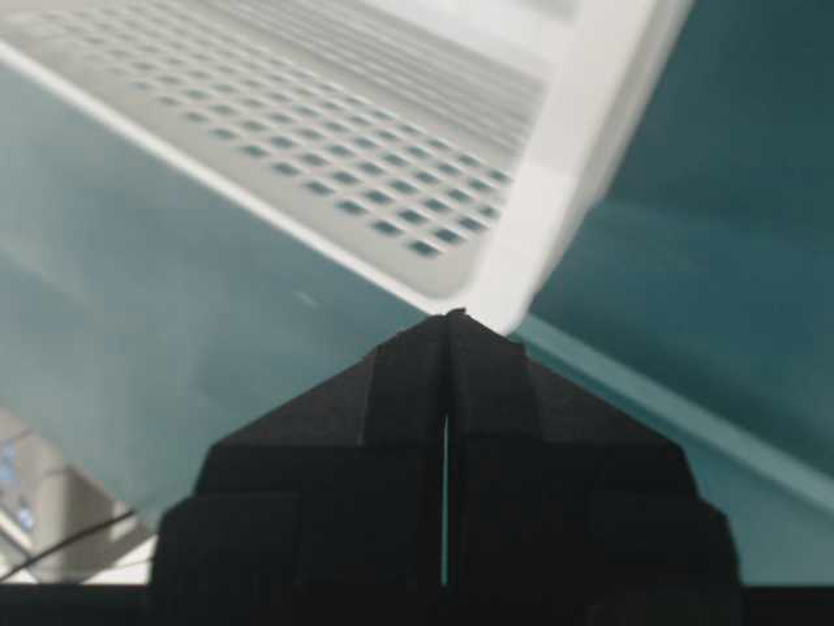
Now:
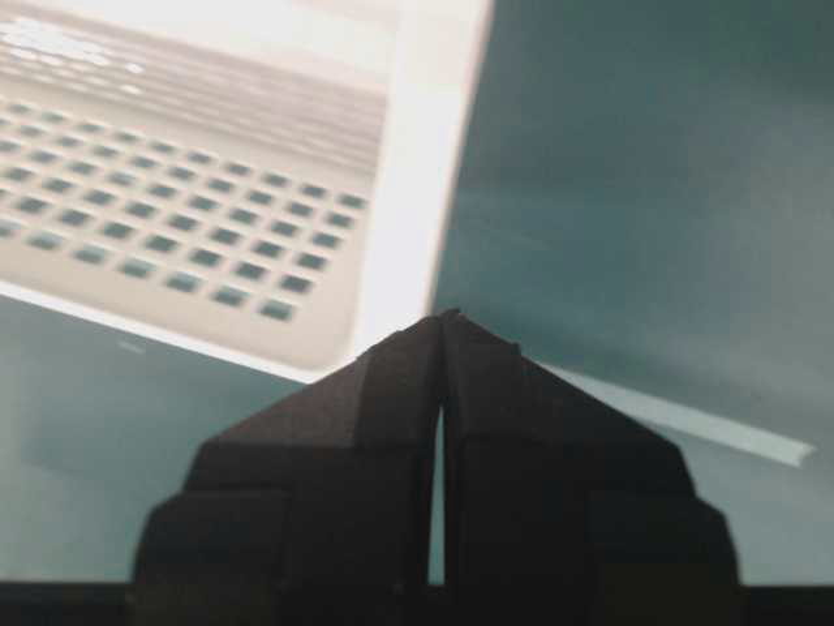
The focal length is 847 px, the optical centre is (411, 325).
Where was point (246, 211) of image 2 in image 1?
[429, 175]
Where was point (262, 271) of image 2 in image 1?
[422, 219]
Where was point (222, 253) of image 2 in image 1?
[394, 197]
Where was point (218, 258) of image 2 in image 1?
[388, 200]
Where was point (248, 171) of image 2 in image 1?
[445, 148]
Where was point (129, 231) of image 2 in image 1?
[323, 162]
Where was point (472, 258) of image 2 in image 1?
[634, 279]
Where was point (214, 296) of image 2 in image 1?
[372, 224]
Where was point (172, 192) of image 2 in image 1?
[372, 145]
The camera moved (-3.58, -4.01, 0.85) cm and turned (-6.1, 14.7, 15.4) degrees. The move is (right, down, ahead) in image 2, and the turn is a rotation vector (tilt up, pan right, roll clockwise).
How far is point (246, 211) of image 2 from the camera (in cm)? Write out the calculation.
Match in image 1: (429, 175)
Lens distortion: small
Corrected for the turn = (429, 175) rotated by (6.1, -14.7, -15.4) degrees = (152, 104)
Parallax in y = 104 - 211 = -107 px
Pixels from centre = 104 - 325 = -221 px
Depth = (focal length * move down - pixels from centre * move ahead) / parallax = (847 * (-4.01) - (-221) * 0.85) / (-107) = (-3396.47 - (-187.85)) / (-107) = -3208.62 / (-107) = 30.0 cm
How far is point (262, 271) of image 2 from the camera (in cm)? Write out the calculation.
Match in image 1: (422, 219)
Lens distortion: small
Corrected for the turn = (422, 219) rotated by (6.1, -14.7, -15.4) degrees = (158, 152)
Parallax in y = 152 - 271 = -119 px
Pixels from centre = 152 - 325 = -173 px
Depth = (focal length * move down - pixels from centre * move ahead) / parallax = (847 * (-4.01) - (-173) * 0.85) / (-119) = (-3396.47 - (-147.05)) / (-119) = -3249.42 / (-119) = 27.3 cm
